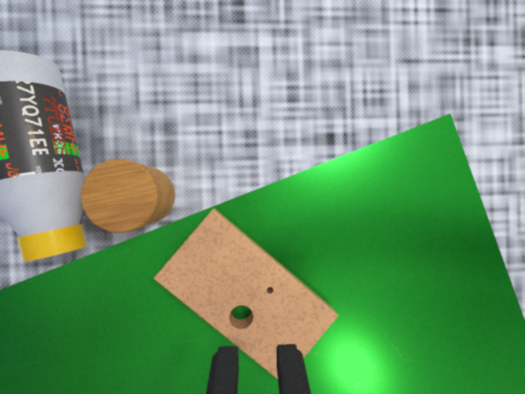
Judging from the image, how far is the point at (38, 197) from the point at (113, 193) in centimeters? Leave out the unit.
3.7
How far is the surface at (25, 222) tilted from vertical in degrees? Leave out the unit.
66
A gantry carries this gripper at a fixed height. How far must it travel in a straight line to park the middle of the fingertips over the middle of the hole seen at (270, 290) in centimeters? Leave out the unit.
1.4
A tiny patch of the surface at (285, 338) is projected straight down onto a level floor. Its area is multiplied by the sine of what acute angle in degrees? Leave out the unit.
90
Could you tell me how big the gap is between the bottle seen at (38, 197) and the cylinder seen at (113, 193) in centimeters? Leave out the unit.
0.9
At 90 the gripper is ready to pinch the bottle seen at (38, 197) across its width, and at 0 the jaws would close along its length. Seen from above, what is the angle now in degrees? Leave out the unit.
79
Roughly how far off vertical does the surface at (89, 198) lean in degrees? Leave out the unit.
90
